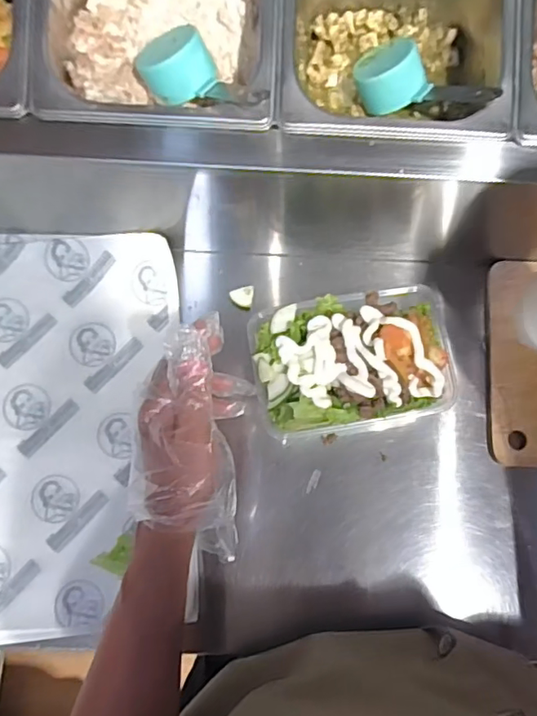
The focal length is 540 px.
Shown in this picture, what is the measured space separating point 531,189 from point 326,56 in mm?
217

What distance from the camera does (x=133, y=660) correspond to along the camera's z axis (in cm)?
34.5

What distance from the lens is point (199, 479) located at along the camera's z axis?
373 mm

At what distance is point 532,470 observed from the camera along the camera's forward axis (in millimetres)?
483

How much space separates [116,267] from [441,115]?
12.83 inches

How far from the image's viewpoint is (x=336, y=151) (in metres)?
0.418

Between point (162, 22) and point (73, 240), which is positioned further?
point (73, 240)

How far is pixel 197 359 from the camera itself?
38.3cm

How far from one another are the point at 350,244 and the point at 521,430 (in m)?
0.244

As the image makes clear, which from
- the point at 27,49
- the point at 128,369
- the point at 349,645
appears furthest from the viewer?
the point at 128,369

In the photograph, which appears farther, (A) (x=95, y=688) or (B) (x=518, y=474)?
(B) (x=518, y=474)

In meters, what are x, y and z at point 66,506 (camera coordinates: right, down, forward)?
(-0.180, 0.136, 0.500)

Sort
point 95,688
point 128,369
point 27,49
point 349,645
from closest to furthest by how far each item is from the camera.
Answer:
1. point 95,688
2. point 349,645
3. point 27,49
4. point 128,369

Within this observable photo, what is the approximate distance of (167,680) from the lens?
1.164 feet

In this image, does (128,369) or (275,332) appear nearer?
(275,332)

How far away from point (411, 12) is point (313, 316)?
0.895 feet

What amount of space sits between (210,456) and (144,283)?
229 millimetres

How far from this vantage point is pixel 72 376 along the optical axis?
52.9 cm

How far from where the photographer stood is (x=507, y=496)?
0.481m

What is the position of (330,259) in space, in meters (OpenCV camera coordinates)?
(0.063, -0.095, 0.549)

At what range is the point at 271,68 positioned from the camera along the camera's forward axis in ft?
1.388

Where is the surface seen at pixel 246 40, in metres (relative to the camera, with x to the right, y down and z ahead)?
(-0.015, -0.255, 0.479)

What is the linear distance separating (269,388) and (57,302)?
0.229m
